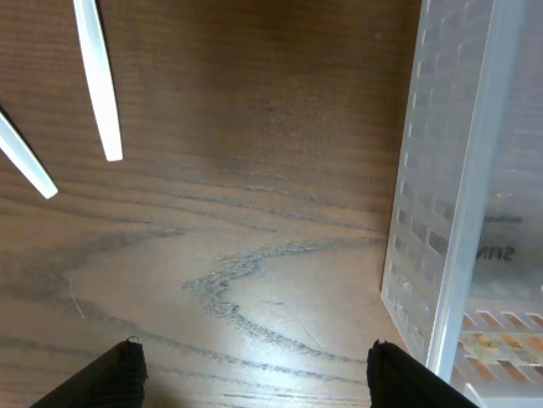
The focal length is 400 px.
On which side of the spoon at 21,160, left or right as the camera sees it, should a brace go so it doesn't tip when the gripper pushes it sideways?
Left.

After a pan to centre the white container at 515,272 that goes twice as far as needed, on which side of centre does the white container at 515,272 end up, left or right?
Left.

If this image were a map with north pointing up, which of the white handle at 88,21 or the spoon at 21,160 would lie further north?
The white handle.

